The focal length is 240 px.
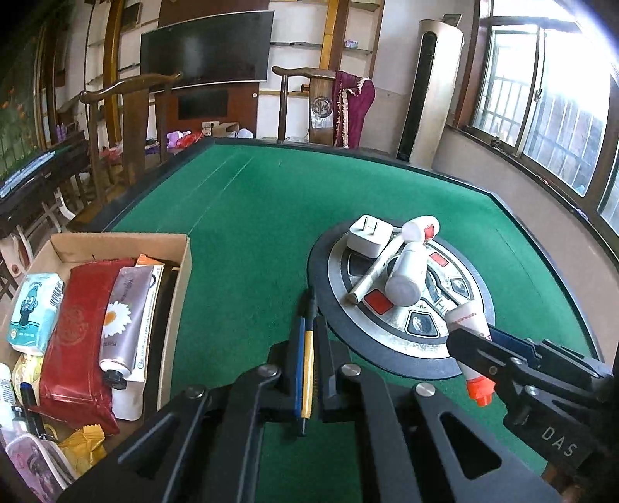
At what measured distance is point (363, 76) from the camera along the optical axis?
5.061ft

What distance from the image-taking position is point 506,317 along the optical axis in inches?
8.39

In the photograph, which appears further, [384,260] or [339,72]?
[339,72]

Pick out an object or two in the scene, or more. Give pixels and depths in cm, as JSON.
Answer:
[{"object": "green table", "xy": [248, 217], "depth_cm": 29.3}]

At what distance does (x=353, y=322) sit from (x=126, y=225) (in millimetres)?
313

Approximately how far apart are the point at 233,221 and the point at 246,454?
27.1cm

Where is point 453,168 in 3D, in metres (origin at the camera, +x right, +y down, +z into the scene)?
(1.167, -0.746, 1.549)

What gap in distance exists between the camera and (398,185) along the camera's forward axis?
44.5 centimetres

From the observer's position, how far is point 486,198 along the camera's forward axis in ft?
1.701

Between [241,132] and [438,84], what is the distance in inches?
66.14

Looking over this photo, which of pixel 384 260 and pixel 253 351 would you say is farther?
pixel 384 260

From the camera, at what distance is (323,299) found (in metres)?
0.210

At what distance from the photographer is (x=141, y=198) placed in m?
0.304

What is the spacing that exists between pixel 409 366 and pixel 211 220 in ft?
0.887

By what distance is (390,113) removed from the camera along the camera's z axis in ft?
5.900

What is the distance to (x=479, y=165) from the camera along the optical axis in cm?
127.8

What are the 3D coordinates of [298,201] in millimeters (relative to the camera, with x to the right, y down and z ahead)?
(-15, -87, 337)

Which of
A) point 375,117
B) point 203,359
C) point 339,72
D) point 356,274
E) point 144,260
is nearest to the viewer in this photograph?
point 203,359
